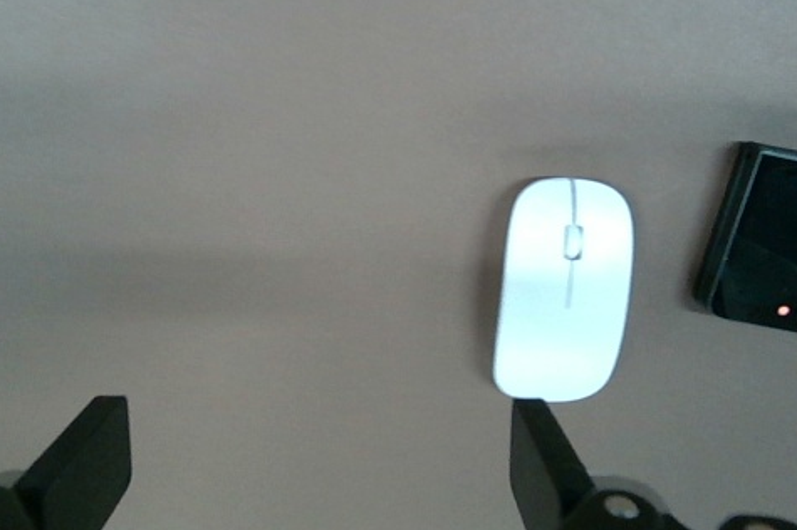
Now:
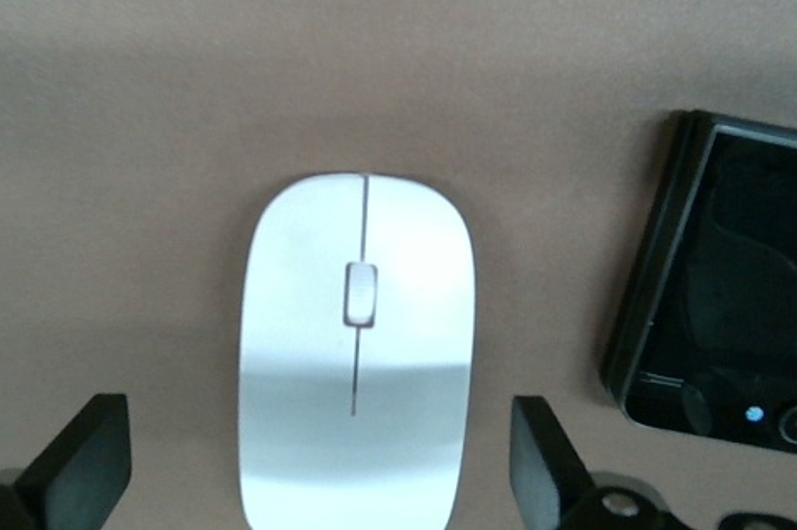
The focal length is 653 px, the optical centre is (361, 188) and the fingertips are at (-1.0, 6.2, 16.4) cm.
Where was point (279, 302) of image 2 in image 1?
[528, 244]
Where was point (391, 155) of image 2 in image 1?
[581, 166]
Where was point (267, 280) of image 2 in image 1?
[521, 232]
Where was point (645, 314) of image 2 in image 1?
[721, 254]
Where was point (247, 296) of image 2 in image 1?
[509, 240]
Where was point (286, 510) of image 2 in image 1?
[523, 361]
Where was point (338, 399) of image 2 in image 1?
[559, 297]
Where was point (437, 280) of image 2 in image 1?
[613, 235]
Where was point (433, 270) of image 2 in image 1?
[612, 230]
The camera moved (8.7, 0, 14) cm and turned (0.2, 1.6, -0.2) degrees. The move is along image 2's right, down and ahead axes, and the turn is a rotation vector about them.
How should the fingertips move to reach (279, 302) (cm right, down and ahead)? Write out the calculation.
Same point in image 1: (528, 244)
Lens distortion: small
Without the rotation = (528, 244) rotated by (-0.2, -1.6, 0.2) degrees = (509, 246)
Shift in x = 509 - 279 = 230 px
Pixels from centre = 509 - 361 = 148 px
Depth = (focal length * move right - pixels from centre * move ahead) / shift = (653 * 8.7 - 148 * 14) / 230 = (5681.1 - 2072) / 230 = 3609.1 / 230 = 15.7 cm
Right of the camera = (x - centre x) * depth / focal length = (279 - 361) * 15.7 / 653 = -2.0 cm
Down from the camera = (y - centre y) * depth / focal length = (302 - 188) * 15.7 / 653 = 2.7 cm
From the fingertips = (right, down, depth) - fingertips = (-2.0, 2.7, 15.7) - (-1.0, 6.2, 16.4) = (-1.0, -3.5, -0.7) cm
Is that point where the fingertips would close? no
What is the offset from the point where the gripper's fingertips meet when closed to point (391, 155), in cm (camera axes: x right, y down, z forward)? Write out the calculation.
Same point in image 1: (581, 166)
Lens distortion: small
Without the rotation = (581, 166) rotated by (-0.2, -1.6, 0.2) degrees = (561, 169)
Shift in x = 561 - 391 = 170 px
Pixels from centre = 561 - 361 = 200 px
Depth = (focal length * move right - pixels from centre * move ahead) / shift = (653 * 8.7 - 200 * 14) / 170 = (5681.1 - 2800) / 170 = 2881.1 / 170 = 16.9 cm
Right of the camera = (x - centre x) * depth / focal length = (391 - 361) * 16.9 / 653 = 0.8 cm
Down from the camera = (y - centre y) * depth / focal length = (155 - 188) * 16.9 / 653 = -0.9 cm
From the fingertips = (right, down, depth) - fingertips = (0.8, -0.9, 16.9) - (-1.0, 6.2, 16.4) = (1.8, -7.1, 0.5) cm
Is that point where the fingertips would close? no
